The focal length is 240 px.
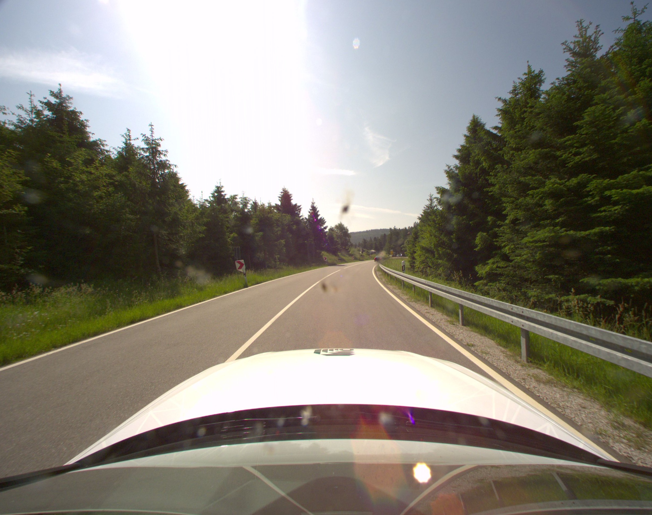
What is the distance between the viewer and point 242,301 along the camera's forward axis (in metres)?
8.74

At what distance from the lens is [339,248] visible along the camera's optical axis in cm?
6377

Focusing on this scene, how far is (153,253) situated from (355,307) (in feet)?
46.0

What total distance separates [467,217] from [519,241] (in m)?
9.20

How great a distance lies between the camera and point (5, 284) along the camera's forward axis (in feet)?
26.2

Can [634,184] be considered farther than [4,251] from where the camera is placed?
No

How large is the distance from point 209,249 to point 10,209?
12.4 metres

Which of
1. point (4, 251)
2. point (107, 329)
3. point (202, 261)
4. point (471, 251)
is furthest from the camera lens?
point (202, 261)

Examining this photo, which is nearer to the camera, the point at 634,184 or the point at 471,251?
the point at 634,184

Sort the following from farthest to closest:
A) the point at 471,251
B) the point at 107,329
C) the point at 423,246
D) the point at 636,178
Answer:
the point at 423,246
the point at 471,251
the point at 636,178
the point at 107,329

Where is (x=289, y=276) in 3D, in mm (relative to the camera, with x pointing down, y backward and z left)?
(1669, -20028, 3335)

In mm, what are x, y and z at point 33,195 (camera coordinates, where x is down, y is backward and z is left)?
(-2675, -10917, 13298)

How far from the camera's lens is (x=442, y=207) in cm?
1951

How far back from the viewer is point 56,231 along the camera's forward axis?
1236cm

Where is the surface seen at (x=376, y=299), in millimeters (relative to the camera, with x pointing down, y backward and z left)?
(1519, -8587, -1634)

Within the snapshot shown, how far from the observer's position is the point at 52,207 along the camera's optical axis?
11.3m

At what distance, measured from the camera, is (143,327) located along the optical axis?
5.87m

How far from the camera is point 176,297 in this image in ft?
31.4

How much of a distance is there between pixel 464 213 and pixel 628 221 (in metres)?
11.9

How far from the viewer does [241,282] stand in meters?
14.0

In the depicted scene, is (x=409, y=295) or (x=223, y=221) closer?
(x=409, y=295)

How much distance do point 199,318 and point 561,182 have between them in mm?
12945

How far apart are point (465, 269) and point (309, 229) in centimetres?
3191
